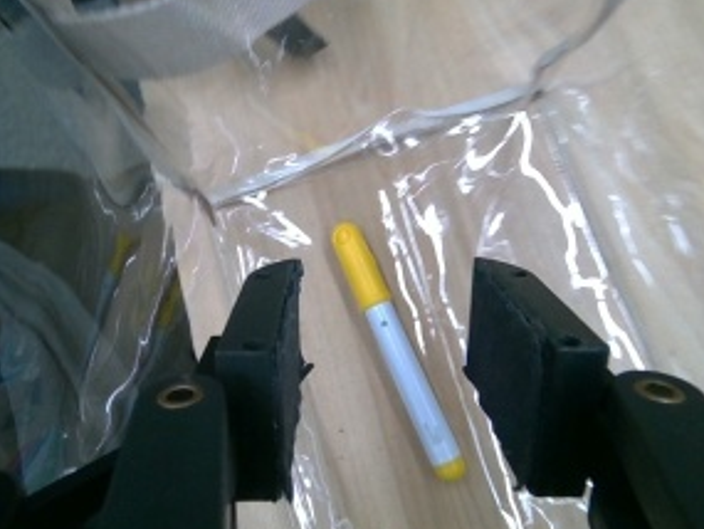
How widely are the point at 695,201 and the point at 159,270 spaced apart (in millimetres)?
294

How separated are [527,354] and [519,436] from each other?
1.2cm

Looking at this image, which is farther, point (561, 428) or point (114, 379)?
point (114, 379)

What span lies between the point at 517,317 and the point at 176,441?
2.01 inches

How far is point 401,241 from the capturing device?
0.287 m

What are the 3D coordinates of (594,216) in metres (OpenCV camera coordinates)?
(0.128, -0.026, 0.287)

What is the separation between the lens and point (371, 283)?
0.891 ft

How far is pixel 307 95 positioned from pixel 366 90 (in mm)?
34

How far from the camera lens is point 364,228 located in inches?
11.39

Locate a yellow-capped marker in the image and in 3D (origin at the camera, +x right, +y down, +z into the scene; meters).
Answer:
(396, 354), at (0.021, 0.043, 0.260)

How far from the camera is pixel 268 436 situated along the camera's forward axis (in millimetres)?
73

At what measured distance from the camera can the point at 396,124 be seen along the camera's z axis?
29.9 centimetres

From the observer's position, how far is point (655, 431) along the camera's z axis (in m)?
0.062

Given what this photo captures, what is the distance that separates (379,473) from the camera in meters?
0.261

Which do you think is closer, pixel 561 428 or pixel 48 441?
pixel 561 428

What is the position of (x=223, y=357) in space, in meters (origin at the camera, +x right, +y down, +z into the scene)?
(-0.017, 0.012, 0.071)

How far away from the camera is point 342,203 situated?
29.3cm

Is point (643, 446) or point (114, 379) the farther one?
point (114, 379)
